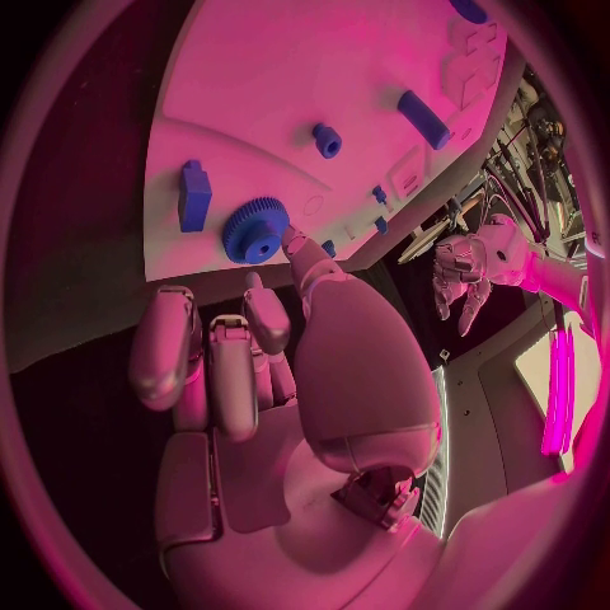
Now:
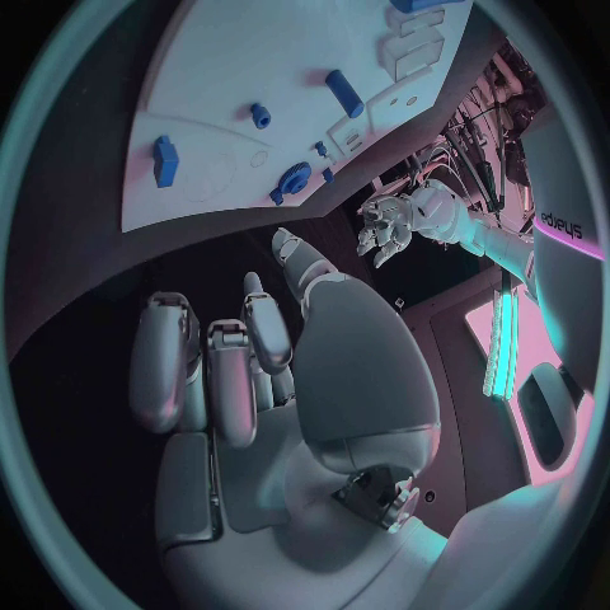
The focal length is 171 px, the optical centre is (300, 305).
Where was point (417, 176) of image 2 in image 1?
[457, 216]
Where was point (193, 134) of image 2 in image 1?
[232, 161]
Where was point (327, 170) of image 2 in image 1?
[380, 219]
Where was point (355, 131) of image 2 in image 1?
[414, 172]
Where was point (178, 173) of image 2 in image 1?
[211, 213]
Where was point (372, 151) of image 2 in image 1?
[424, 195]
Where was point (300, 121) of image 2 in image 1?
[364, 157]
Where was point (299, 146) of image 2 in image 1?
[358, 192]
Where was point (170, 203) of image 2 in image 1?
[204, 253]
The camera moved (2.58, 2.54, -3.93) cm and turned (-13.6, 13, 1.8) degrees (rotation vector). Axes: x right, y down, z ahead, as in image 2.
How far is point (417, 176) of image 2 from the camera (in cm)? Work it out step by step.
Match in image 1: (457, 216)
Lens distortion: too large to triangulate
Depth ≈ 107.7 cm
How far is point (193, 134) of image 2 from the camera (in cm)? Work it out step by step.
Match in image 1: (232, 161)
Lens distortion: too large to triangulate
Depth ≈ 9.2 cm
